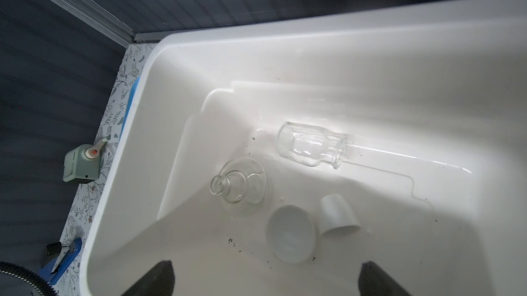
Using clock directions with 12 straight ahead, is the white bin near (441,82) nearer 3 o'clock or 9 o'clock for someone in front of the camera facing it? 9 o'clock
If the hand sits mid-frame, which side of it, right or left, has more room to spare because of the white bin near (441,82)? left
